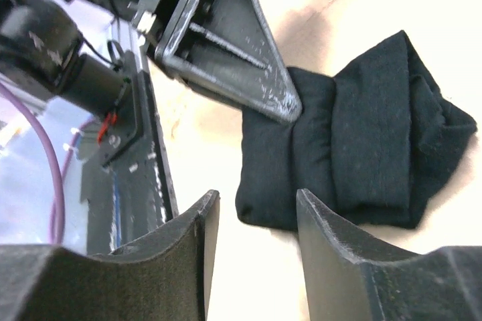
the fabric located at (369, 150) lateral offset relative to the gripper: right 2in
